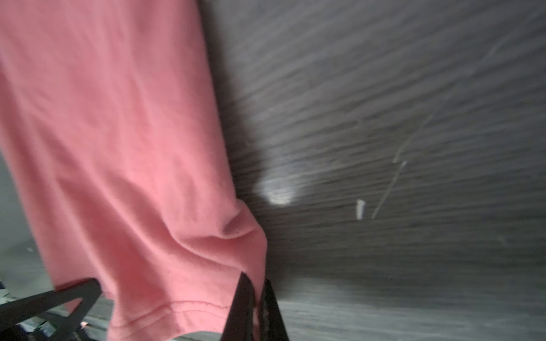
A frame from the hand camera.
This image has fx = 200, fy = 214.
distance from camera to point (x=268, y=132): 82 mm
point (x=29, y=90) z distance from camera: 108 mm
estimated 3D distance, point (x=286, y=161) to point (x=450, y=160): 53 mm
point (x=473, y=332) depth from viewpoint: 79 mm
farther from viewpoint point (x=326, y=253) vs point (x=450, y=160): point (x=326, y=253)
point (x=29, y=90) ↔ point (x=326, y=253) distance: 180 mm
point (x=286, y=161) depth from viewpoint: 84 mm
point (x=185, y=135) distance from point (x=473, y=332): 134 mm
